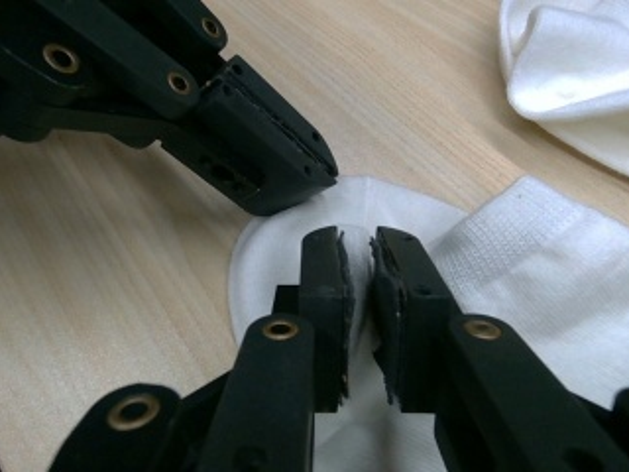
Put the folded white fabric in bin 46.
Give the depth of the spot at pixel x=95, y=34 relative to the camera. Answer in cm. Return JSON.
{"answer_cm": 7.4}
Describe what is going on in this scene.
Black robotic gripper fingers are pinching a piece of white fabric on a light wood-grain surface. Another black gripper reaches in from the upper left, close to the edge of the fabric. More white fabric lies at the upper right.
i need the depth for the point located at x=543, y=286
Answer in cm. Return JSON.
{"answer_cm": 9.4}
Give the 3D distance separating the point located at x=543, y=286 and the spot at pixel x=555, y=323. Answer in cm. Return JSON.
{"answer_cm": 1.0}
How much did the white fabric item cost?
Can't tell from the photo.
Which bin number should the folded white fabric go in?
It should go in bin 46.
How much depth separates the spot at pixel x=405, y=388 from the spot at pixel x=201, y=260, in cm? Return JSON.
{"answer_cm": 5.1}
